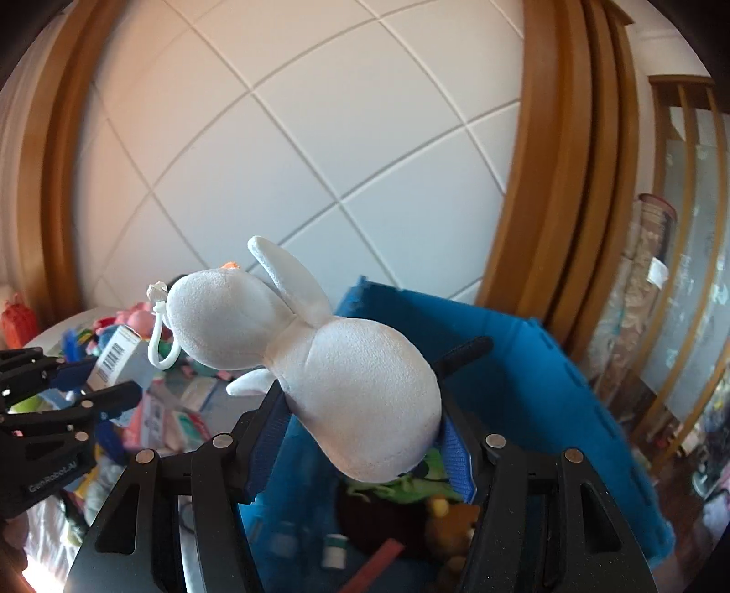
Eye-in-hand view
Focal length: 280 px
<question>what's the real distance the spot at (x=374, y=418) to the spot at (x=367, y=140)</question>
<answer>28 inches</answer>
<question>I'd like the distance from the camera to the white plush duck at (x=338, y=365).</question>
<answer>4 inches</answer>
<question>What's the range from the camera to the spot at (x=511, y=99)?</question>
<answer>22 inches</answer>
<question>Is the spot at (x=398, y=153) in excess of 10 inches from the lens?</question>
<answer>yes</answer>
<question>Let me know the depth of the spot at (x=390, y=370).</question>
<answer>4 inches</answer>
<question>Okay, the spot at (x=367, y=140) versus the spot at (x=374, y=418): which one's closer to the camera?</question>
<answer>the spot at (x=374, y=418)</answer>
